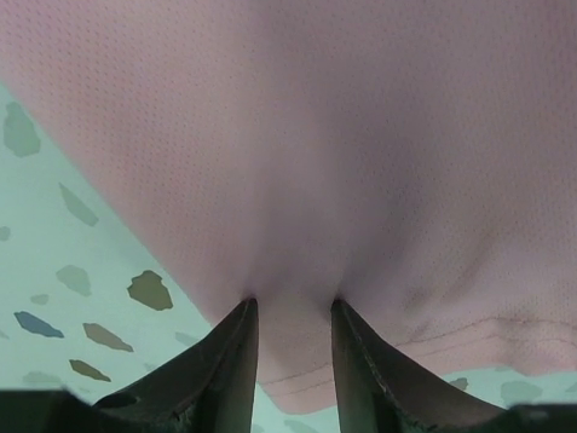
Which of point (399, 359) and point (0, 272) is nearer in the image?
point (399, 359)

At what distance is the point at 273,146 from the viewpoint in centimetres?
11.4

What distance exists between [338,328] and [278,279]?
0.03m

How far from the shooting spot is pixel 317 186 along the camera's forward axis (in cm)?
12.0

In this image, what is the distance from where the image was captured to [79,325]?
17.5 centimetres

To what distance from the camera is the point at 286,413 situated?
19.0 cm

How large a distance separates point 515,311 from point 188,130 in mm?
106

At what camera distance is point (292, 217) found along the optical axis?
127 mm

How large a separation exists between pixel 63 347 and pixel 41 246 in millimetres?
60

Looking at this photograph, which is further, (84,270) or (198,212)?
(84,270)

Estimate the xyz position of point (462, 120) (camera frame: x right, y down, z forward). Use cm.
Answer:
(3.8, -2.1, 10.3)

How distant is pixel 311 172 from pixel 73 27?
0.194 ft

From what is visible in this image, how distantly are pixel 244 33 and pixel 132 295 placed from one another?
98 millimetres

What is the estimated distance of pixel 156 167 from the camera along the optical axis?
0.395 feet

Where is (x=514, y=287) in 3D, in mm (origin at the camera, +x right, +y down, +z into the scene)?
(63, 20, 130)

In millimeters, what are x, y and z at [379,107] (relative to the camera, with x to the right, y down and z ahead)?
(20, -24, 105)

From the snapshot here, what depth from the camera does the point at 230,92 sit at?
106mm

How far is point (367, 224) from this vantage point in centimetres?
12.5

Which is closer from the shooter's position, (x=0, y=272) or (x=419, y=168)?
(x=419, y=168)

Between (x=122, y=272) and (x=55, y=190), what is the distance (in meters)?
0.03

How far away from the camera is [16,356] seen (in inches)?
7.71

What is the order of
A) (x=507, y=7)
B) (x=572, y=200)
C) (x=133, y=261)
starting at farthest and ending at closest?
(x=133, y=261) > (x=572, y=200) > (x=507, y=7)

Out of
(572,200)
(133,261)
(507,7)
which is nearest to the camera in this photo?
(507,7)
